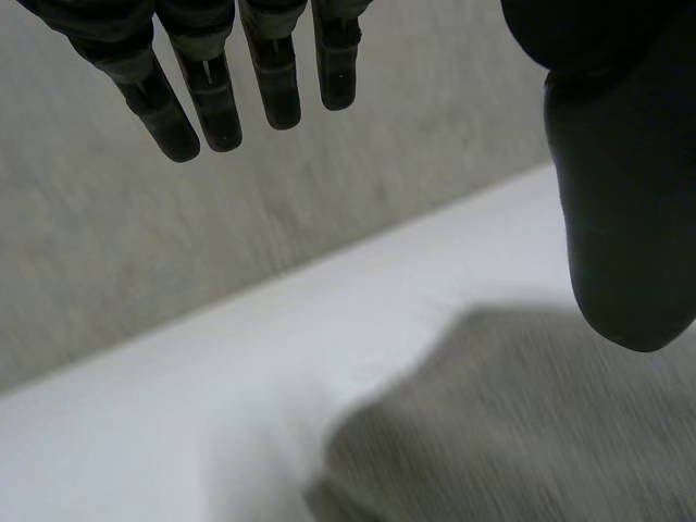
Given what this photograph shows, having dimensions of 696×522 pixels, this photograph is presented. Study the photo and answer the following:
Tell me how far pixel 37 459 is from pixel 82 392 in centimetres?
10.9

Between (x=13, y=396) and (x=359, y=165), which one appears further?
(x=359, y=165)

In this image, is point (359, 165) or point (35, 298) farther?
point (359, 165)

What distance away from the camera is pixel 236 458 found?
0.35 metres

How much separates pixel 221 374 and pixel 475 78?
675 millimetres

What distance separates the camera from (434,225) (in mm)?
737

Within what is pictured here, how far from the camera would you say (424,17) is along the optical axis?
0.72 metres

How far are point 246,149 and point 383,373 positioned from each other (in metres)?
0.41

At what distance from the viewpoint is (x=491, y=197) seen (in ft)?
2.62

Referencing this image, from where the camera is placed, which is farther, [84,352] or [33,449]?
[84,352]

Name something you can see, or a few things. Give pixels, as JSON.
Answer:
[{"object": "towel", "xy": [511, 434]}]

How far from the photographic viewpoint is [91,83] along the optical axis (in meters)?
0.55

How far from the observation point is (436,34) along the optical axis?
0.73m

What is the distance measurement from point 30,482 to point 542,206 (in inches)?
29.59

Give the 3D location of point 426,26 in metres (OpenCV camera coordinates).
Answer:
(0.133, -0.407, 0.724)

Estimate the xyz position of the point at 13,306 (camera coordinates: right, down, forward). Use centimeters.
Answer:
(-44.1, 5.5, 55.6)

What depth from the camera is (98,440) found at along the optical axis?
42.1cm

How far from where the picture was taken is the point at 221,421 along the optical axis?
397 mm
